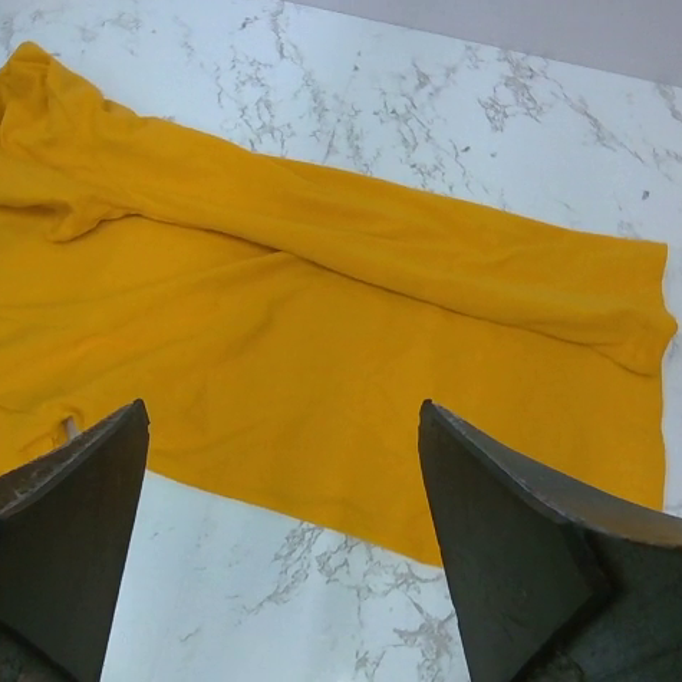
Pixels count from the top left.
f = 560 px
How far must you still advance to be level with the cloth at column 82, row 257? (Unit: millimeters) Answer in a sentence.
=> Looking down the gripper's axis, the fingertips are behind the cloth at column 82, row 257 by 251 millimetres.
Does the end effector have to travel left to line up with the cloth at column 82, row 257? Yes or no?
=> Yes.
